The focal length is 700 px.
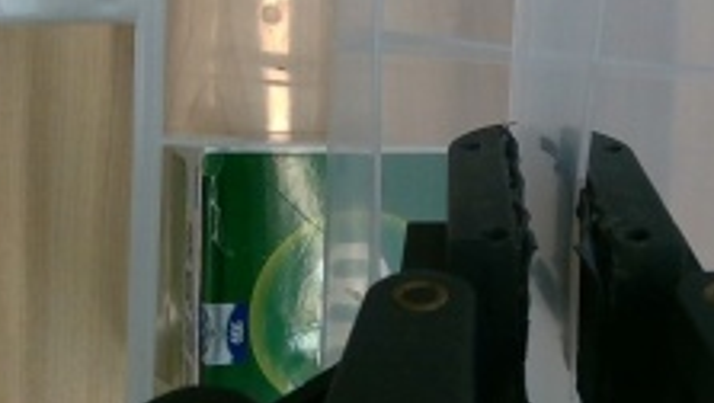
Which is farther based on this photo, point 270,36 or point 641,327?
point 270,36

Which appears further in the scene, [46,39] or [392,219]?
[46,39]

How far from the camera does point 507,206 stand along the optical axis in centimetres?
8.6

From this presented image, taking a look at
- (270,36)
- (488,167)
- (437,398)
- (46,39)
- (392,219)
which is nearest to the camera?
(437,398)

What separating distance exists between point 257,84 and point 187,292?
97mm

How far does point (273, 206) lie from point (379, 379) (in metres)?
0.112

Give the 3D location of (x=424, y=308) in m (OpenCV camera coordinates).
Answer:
(0.007, 0.011, 0.072)

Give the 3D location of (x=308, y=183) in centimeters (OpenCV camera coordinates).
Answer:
(-1.1, -0.5, 17.4)

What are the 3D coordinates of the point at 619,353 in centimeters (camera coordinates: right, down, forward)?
(3.0, 1.7, 7.7)

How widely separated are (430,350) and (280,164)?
4.35 inches

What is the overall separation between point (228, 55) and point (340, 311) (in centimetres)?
10.7

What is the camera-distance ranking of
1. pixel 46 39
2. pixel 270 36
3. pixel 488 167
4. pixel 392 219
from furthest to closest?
pixel 270 36, pixel 46 39, pixel 392 219, pixel 488 167

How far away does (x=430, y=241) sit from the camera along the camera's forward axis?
9.4 centimetres

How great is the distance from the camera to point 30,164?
22.8cm

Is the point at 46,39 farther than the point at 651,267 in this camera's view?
Yes

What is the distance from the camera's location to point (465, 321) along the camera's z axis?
69mm

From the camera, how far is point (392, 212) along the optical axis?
18.0 centimetres

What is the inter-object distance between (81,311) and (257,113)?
3.29 inches

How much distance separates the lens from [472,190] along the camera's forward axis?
9.0 centimetres

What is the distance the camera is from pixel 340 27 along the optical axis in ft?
0.813

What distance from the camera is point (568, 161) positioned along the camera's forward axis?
0.106 m

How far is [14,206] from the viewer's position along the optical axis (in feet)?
0.748
